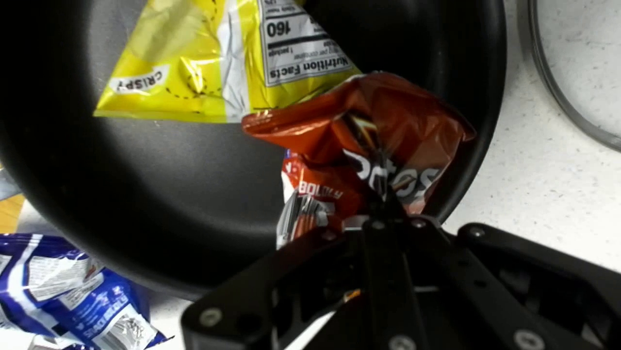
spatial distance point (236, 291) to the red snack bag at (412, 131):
3.9 inches
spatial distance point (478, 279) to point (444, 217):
5.2 inches
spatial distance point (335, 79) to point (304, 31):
1.0 inches
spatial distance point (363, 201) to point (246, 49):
3.3 inches
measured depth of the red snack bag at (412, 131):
6.0 inches
